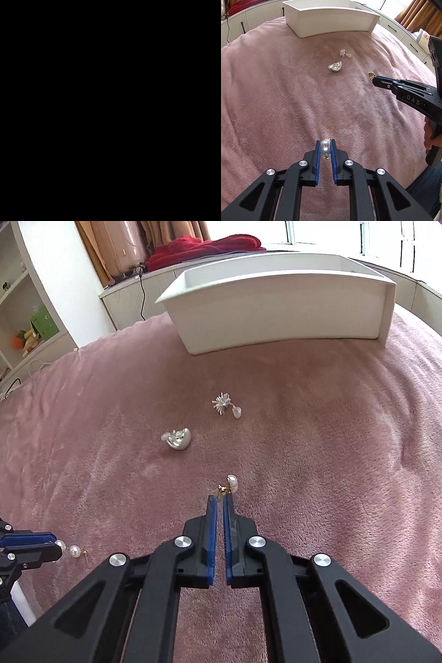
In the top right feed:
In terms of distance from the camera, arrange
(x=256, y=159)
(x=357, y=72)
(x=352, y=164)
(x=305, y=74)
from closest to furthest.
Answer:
1. (x=352, y=164)
2. (x=256, y=159)
3. (x=305, y=74)
4. (x=357, y=72)

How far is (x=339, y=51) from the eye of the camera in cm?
23.1

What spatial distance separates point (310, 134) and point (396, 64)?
1.084 feet

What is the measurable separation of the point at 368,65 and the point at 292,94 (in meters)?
0.195

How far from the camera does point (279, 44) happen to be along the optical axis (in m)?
0.203

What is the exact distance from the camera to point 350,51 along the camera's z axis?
0.786 feet

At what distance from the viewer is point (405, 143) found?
169 millimetres

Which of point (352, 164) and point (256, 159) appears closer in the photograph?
point (352, 164)

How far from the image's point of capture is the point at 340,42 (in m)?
0.247

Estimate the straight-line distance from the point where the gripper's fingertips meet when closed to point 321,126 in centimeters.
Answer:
3.6

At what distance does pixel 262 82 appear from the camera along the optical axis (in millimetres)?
161

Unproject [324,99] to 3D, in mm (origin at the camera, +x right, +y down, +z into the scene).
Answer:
(-12, -19, 177)

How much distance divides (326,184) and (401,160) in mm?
151

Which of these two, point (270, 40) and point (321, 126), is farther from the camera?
point (270, 40)

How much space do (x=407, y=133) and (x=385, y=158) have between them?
80 millimetres

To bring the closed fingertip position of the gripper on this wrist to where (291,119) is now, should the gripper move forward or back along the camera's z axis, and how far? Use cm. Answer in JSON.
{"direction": "forward", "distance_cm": 2.5}

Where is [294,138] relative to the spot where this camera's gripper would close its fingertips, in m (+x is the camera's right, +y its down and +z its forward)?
(-0.044, -0.002, 0.017)

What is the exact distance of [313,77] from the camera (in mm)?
186

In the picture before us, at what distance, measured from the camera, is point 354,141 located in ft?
0.532

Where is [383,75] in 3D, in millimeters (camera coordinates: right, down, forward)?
(136, -92, 235)

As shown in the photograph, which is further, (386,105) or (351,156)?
(386,105)

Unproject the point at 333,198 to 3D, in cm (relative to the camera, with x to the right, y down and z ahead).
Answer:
(0.7, 13.7, 11.9)

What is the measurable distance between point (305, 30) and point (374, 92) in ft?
0.776

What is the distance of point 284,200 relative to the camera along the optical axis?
0.115 feet

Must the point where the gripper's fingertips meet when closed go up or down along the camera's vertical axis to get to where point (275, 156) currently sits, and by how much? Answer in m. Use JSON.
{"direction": "down", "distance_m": 0.025}

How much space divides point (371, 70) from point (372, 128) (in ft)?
0.479

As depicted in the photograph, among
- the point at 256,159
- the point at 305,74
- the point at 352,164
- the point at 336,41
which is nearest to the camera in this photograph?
the point at 352,164
